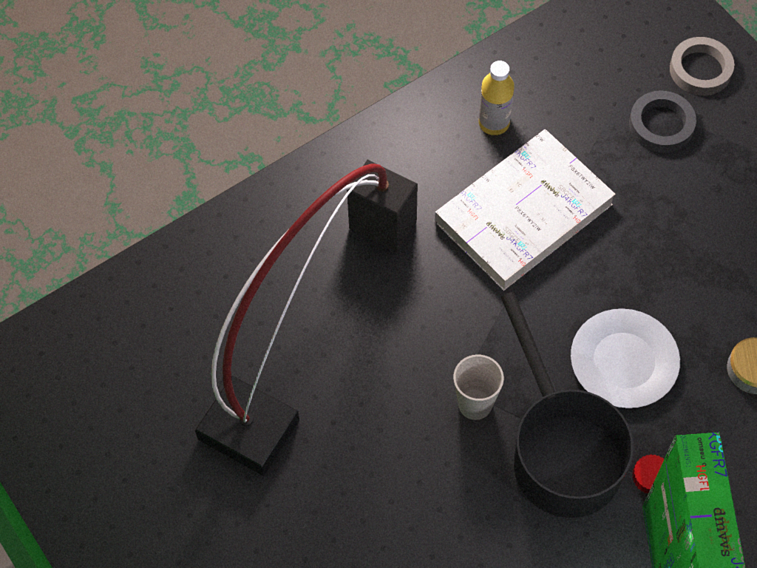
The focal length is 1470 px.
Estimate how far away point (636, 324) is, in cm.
232.8
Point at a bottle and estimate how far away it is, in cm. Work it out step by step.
Location: (496, 100)
Edges: (480, 96), (513, 99)
Span in pixels = sqrt((513 - 480)^2 + (99 - 96)^2) = 33 px
True span: about 5.4 cm
Depth = focal length * true span / span in pixels = 1470 * 5.4 / 33 = 240.5 cm
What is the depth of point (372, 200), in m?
2.30
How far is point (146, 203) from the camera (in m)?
3.52
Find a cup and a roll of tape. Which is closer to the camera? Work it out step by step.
Cup: pixel (477, 385), depth: about 227.6 cm
Roll of tape: pixel (670, 103), depth: about 251.5 cm
Compare the depths: 227.6 < 251.5
Closer: cup
